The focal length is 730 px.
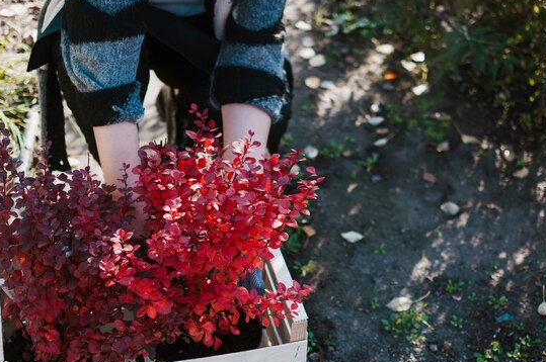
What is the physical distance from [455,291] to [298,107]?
1.13 metres

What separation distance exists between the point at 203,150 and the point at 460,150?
1.68 m

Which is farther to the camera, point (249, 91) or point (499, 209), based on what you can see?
point (499, 209)

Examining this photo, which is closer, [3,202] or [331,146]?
[3,202]

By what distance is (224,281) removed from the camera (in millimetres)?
1707

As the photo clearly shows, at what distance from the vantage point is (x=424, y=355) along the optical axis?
2418 millimetres

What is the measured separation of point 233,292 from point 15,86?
5.47 ft

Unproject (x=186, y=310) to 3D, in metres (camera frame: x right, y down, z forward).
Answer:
(-0.20, 0.31, 1.70)

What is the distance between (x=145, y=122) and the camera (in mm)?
3153

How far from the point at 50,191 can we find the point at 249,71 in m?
0.72

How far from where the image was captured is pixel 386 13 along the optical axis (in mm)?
3571

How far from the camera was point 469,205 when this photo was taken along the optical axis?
2959 millimetres

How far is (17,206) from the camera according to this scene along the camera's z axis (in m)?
1.69

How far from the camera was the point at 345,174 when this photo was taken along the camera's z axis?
3035 mm

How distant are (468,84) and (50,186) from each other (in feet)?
7.47

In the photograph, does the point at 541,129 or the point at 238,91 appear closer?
the point at 238,91

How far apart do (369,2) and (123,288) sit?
8.80 feet

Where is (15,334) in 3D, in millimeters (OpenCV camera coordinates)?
(-673, 402, 1891)

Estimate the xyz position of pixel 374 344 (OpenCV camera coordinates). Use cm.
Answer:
(34, 55, 244)

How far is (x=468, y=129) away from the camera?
128 inches

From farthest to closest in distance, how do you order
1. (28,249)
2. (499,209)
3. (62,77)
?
(499,209)
(62,77)
(28,249)

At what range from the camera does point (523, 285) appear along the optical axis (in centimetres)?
267

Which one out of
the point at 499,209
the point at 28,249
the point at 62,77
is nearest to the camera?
the point at 28,249
